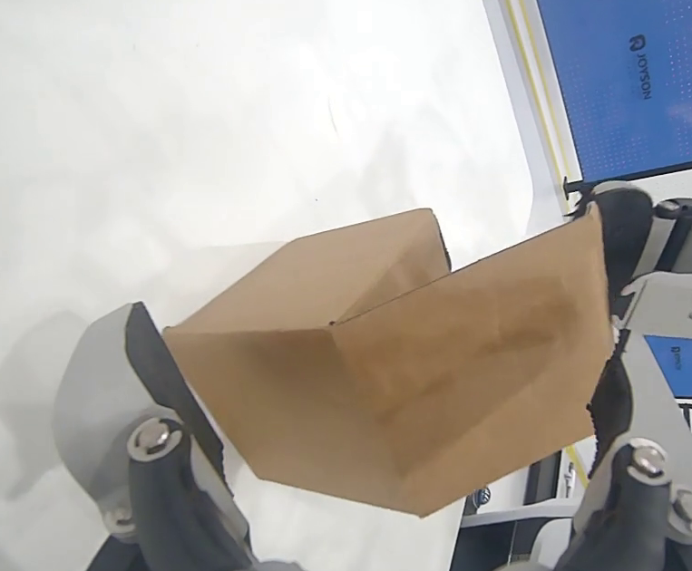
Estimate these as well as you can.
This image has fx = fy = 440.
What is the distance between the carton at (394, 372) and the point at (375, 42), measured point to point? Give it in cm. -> Roughly 26.6 centimeters in a straight line.
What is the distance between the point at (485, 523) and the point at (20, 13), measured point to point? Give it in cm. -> Roughly 75.0 centimeters in a straight line.
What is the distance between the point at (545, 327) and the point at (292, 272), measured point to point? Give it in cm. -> Roughly 9.2 centimeters in a straight line.
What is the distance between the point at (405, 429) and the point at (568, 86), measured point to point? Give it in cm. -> Roughly 324.8 centimeters in a straight line.
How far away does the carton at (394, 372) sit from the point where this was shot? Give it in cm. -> Depth: 11.1 centimeters.
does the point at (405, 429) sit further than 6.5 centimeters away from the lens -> Yes
